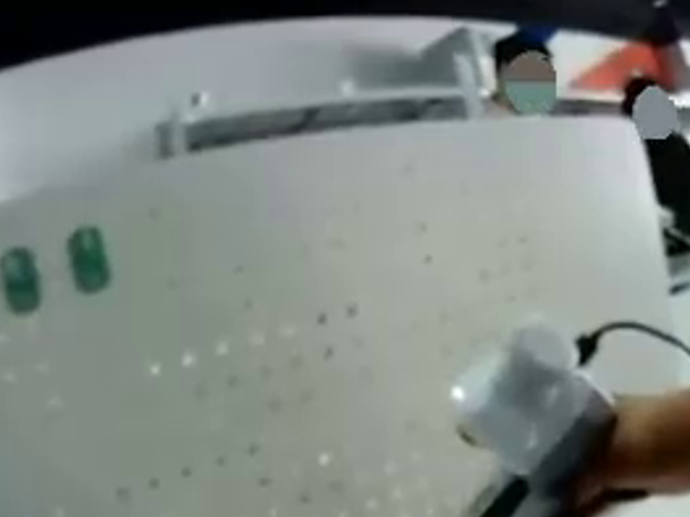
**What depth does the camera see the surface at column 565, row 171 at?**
About 52.6 cm.

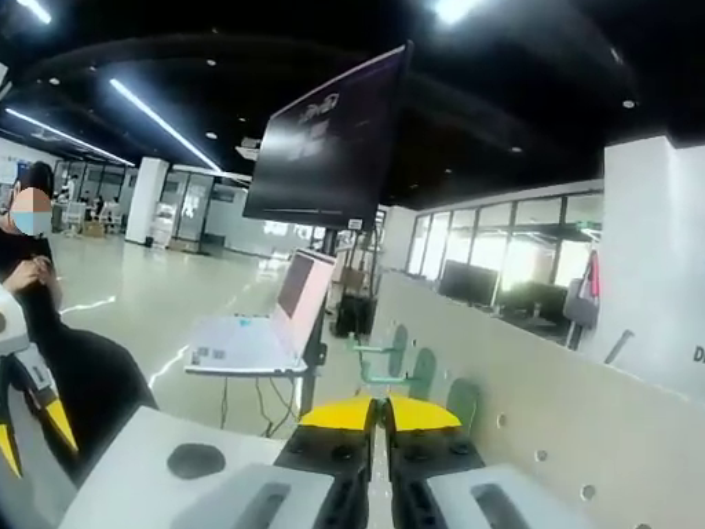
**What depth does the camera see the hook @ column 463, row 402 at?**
About 12.3 cm.

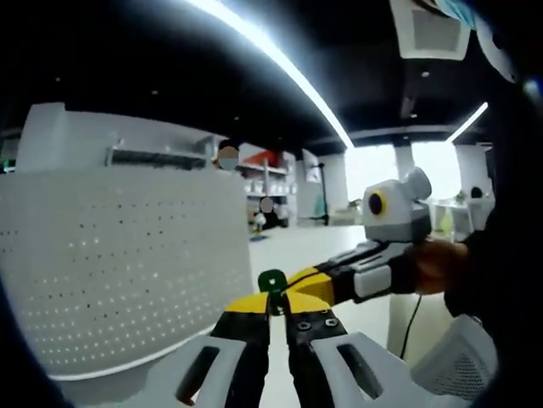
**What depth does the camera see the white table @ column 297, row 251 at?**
About 104.1 cm.

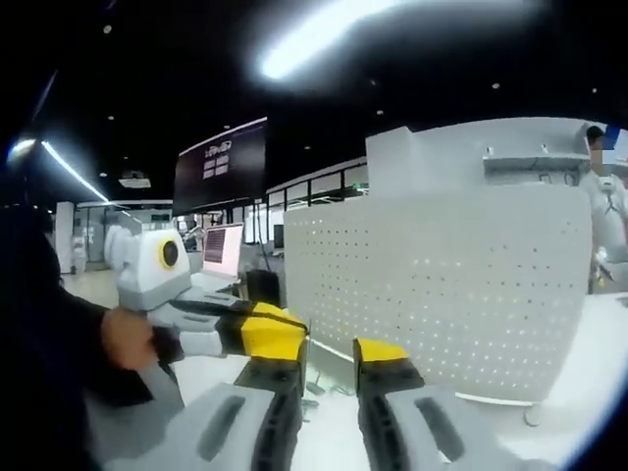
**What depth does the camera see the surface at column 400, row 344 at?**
About 34.6 cm.

